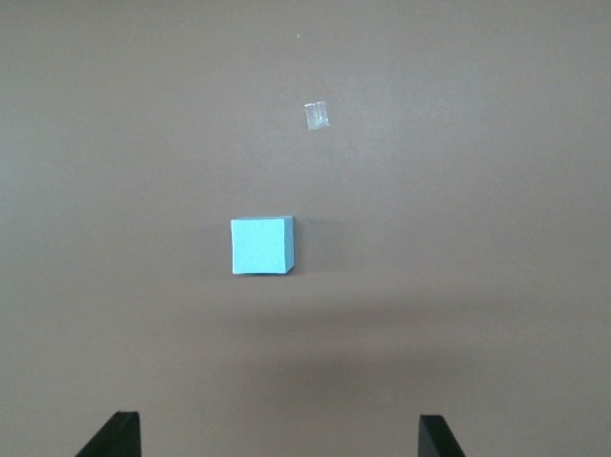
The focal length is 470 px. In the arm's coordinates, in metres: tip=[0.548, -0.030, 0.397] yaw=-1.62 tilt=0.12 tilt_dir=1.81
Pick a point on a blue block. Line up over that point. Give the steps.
Blue block: at (260, 246)
Where the gripper would land: (340, 256)
Gap right in the image ≈ -0.082 m
Gap up in the image ≈ 0.020 m
Image right, in the arm's axes = (cos(yaw), sin(yaw)) = (cos(-1.62), sin(-1.62)) = (-0.049, -0.999)
Image up, in the arm's axes = (-sin(yaw), cos(yaw)) = (0.999, -0.049)
Move = gap right × image right + gap up × image up = -0.082 × (-0.049, -0.999) + 0.020 × (0.999, -0.049) = (0.024, 0.081) m
Target = tip + move = (0.548, -0.030) + (0.024, 0.081) = (0.572, 0.051) m
Distance to move = √(0.024² + 0.081²) = 0.084 m
Lined up before moving (within 0.02 m)? 0.084 ≥ 0.02, so no
